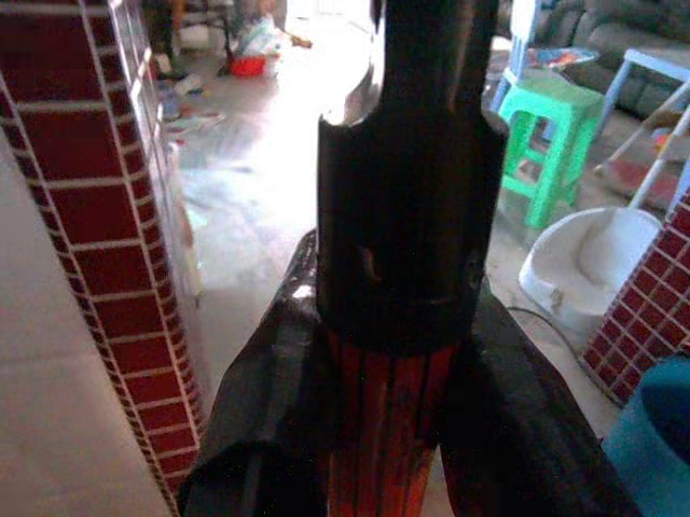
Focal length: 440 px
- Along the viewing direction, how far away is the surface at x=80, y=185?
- 264 mm
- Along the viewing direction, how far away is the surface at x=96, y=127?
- 247 mm
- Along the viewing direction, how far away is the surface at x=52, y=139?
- 244 mm
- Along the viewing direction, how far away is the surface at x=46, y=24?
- 213 mm
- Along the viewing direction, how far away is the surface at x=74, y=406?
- 394 mm
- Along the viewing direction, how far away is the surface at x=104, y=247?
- 293 mm
